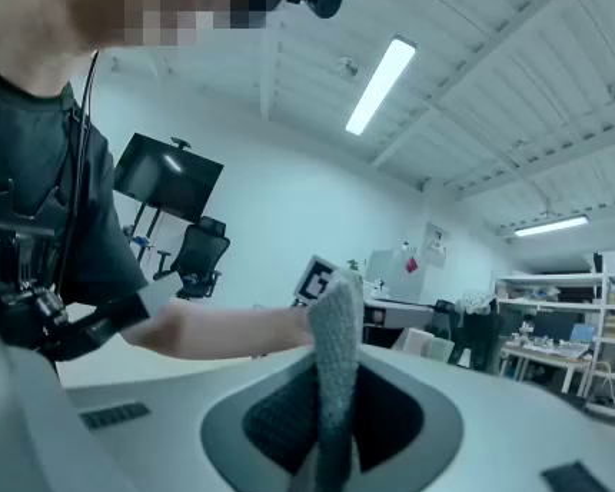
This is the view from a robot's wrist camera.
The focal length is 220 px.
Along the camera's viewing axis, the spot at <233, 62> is 2.06 m out.
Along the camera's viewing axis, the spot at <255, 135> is 2.78 m out.
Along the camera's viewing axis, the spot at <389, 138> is 2.47 m out.
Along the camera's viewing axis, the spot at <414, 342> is 0.59 m out.
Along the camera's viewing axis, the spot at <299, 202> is 2.79 m out.
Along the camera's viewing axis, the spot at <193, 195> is 2.25 m out.
